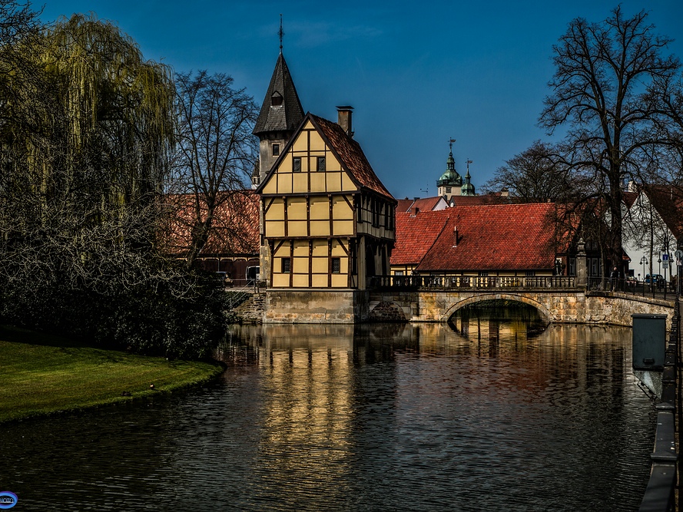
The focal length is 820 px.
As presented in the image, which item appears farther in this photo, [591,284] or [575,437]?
[591,284]

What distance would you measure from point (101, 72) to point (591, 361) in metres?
19.3

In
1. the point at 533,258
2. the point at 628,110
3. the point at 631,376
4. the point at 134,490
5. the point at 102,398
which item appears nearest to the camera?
the point at 134,490

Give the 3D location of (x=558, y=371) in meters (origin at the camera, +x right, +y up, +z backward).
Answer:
(6.94, -3.68, -26.21)

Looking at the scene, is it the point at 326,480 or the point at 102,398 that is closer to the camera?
the point at 326,480

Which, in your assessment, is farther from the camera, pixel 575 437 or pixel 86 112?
pixel 86 112

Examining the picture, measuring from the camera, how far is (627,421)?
1762 centimetres

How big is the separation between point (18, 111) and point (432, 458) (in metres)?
13.9

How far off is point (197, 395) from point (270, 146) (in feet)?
103

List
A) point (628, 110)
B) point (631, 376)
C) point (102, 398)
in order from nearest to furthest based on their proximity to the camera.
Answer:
point (102, 398), point (631, 376), point (628, 110)

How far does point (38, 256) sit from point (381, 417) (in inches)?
390

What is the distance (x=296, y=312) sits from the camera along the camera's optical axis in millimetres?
46931

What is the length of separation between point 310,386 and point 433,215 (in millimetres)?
39615

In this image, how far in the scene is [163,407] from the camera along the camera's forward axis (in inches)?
759

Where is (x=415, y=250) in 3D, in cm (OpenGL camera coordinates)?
(543, 40, -6058)

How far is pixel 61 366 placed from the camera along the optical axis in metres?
21.8

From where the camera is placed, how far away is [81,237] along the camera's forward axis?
67.4 feet

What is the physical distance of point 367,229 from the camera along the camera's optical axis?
157 feet

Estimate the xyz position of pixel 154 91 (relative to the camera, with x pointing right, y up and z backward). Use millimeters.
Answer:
(-6556, 5774, -28966)

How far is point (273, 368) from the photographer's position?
89.6 ft

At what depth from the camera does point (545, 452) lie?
591 inches

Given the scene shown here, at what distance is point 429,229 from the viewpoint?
61.0m

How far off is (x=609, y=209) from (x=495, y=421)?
92.8 feet
